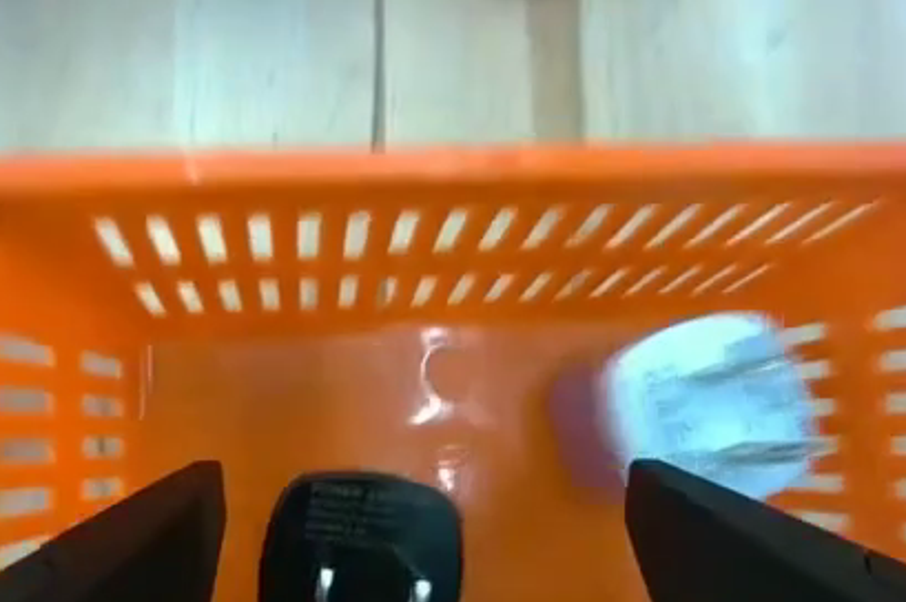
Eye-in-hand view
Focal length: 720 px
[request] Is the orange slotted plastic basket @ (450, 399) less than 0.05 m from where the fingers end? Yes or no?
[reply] yes
